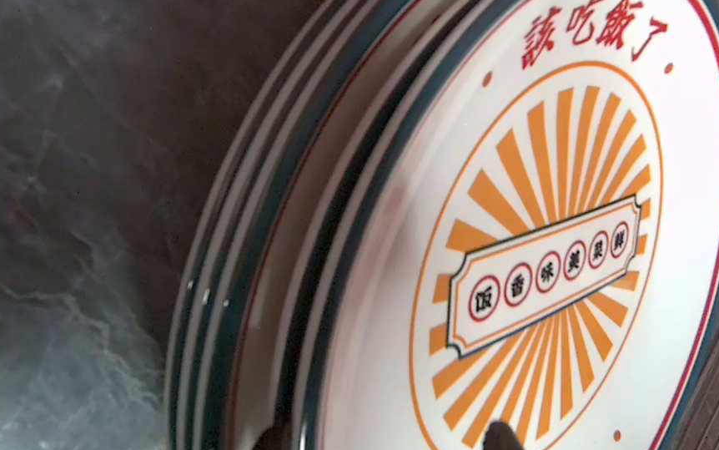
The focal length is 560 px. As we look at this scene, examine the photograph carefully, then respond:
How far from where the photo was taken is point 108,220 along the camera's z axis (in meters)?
0.114

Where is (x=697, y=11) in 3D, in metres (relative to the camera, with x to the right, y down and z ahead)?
(0.098, -0.057, 0.151)

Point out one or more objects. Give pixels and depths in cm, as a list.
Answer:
- sunburst-print plate [538,246]: 15.2 cm

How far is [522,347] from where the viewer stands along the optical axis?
0.526 feet

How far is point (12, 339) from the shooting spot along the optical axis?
11.1 cm

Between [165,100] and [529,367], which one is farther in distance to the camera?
[529,367]

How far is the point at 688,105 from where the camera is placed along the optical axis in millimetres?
171

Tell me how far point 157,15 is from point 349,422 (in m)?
0.083

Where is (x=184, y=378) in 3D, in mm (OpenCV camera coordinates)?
(-29, 23, 102)

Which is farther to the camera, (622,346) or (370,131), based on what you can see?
(622,346)

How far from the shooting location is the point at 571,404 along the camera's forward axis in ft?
0.609

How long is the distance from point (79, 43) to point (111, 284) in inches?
1.75

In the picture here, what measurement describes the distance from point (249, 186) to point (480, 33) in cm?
4.9

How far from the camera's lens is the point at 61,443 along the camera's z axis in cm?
12.2

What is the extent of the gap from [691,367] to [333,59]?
192 millimetres

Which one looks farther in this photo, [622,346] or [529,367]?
[622,346]

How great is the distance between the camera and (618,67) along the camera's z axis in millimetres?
145

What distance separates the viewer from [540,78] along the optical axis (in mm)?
126
